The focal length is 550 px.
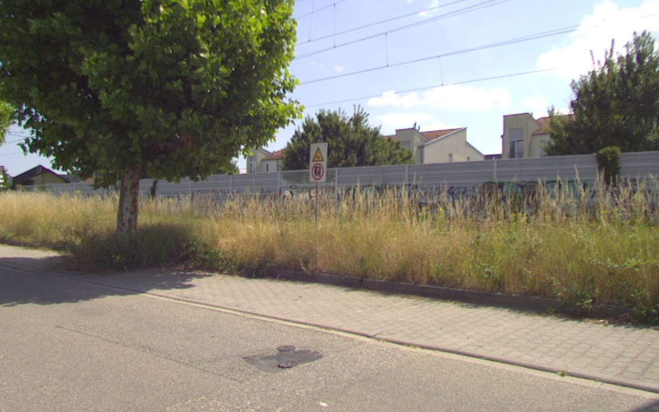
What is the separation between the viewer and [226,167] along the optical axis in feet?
40.5

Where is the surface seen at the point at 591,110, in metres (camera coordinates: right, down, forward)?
(12.87, -4.59, 27.83)

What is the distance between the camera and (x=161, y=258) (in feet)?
38.9

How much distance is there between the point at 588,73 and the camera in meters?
29.3

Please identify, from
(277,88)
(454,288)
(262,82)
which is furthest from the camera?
(277,88)

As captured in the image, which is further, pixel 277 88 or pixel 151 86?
pixel 277 88

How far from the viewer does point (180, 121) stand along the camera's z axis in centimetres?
993

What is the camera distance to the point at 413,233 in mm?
9834

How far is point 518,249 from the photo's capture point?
867 centimetres

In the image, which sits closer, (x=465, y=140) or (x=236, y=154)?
(x=236, y=154)

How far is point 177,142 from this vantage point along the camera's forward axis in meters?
11.7

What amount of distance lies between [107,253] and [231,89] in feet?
14.1

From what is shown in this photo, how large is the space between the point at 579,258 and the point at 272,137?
629cm

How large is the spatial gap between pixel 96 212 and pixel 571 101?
23952 millimetres

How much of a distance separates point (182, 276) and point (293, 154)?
92.7 feet

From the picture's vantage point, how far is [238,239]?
12.2 m

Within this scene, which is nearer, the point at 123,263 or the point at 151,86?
the point at 151,86

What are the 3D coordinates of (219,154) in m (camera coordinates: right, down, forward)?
(-2.14, -0.96, 10.51)

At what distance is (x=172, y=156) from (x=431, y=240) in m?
5.35

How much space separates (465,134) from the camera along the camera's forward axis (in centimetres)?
5943

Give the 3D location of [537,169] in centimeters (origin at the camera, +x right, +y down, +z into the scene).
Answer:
(962, -168, 2618)

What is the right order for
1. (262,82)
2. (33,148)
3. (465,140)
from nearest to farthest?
(262,82), (33,148), (465,140)

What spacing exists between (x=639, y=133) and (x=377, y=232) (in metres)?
21.7
